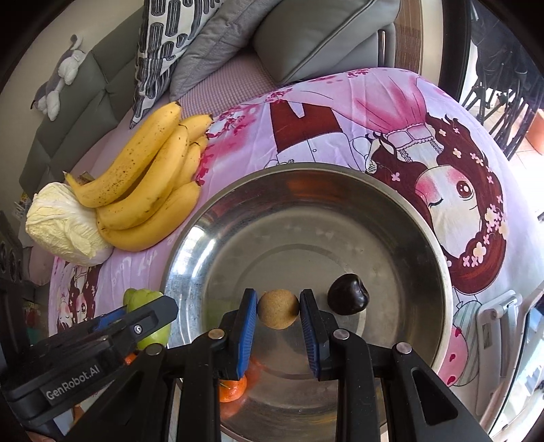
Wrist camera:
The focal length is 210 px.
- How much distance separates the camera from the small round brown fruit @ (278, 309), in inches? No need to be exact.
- 5 inches
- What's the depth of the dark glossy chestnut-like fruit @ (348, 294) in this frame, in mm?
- 132 millimeters
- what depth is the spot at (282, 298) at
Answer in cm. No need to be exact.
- 12 centimeters
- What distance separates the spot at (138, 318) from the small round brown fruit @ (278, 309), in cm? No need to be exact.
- 9 centimeters
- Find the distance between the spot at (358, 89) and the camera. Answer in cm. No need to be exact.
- 23 centimeters
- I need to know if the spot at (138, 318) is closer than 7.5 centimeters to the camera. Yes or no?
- no
